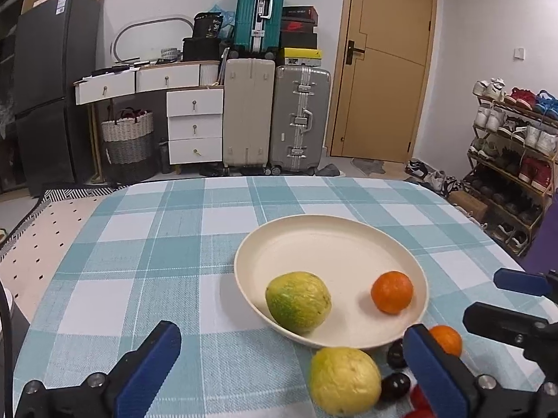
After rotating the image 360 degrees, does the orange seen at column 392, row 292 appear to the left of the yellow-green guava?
No.
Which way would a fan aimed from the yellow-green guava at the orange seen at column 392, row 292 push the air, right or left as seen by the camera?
Right.
